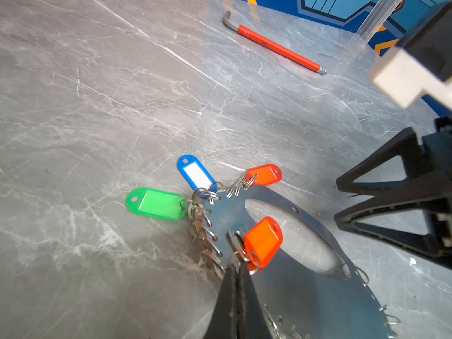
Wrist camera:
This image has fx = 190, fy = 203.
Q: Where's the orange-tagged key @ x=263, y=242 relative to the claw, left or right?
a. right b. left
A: a. right
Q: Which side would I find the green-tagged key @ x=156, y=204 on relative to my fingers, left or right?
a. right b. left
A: b. left
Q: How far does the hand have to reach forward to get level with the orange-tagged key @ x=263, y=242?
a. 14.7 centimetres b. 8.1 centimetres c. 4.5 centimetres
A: c. 4.5 centimetres
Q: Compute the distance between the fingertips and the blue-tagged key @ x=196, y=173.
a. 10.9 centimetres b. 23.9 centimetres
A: a. 10.9 centimetres
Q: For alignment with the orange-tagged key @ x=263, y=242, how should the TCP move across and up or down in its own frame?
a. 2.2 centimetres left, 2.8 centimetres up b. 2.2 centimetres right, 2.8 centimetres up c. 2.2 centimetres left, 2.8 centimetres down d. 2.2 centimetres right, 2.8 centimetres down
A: d. 2.2 centimetres right, 2.8 centimetres down
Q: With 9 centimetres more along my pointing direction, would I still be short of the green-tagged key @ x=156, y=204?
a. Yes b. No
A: b. No
